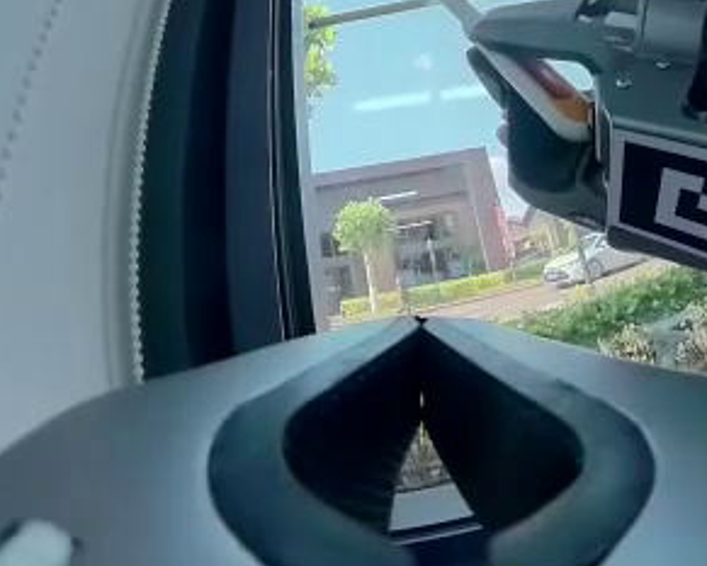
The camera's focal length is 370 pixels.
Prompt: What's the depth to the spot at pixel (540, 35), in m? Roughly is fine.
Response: Close to 0.13 m.

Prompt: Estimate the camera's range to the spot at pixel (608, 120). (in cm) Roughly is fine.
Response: The camera is 9 cm from the spot at pixel (608, 120).

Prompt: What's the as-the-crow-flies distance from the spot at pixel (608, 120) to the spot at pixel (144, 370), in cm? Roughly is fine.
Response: It's about 22 cm.

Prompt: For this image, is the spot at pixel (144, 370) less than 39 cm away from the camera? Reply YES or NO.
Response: YES.

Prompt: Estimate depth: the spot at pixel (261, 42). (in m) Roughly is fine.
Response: About 0.20 m from the camera.

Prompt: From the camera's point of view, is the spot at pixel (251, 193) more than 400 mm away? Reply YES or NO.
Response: NO.

